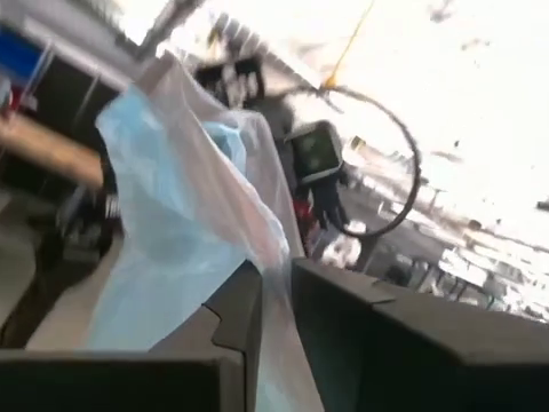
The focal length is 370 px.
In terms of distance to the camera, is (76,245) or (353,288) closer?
(353,288)

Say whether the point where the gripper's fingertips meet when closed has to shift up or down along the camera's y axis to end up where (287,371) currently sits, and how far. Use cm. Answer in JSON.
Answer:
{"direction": "down", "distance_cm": 2.9}

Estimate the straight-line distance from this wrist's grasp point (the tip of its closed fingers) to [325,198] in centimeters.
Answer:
22.3

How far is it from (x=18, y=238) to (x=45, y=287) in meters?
2.286

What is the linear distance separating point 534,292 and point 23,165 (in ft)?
17.992

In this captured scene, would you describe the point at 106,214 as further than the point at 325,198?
Yes

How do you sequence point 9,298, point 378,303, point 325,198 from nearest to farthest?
1. point 378,303
2. point 325,198
3. point 9,298

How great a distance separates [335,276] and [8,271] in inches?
122.82

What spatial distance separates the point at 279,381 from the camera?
10.8cm

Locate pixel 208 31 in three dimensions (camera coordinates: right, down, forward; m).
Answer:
(-0.710, -1.867, 3.915)

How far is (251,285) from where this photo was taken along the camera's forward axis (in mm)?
86

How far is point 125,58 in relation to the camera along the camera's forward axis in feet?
14.071

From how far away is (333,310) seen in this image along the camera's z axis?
74 millimetres

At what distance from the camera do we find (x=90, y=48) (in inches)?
159.46

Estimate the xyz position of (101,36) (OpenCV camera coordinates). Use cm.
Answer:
(-200.0, -196.1, 409.2)

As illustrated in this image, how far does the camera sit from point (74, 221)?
0.498m

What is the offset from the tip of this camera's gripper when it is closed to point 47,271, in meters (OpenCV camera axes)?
(-0.320, 0.073, 0.382)

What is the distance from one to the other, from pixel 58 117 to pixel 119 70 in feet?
2.961

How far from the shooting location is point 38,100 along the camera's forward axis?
12.376 ft

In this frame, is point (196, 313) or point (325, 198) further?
point (325, 198)

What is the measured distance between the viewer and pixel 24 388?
35 millimetres

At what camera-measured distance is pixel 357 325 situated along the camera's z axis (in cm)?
7.1

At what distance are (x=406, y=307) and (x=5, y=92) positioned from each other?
12.131 ft

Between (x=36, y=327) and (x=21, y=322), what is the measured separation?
25 mm

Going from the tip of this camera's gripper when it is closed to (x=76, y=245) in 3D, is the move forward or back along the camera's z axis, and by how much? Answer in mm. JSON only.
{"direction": "forward", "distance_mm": 389}

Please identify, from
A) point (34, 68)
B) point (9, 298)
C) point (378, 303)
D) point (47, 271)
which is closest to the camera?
point (378, 303)

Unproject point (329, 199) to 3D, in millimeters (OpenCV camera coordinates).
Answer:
(47, -5, 327)
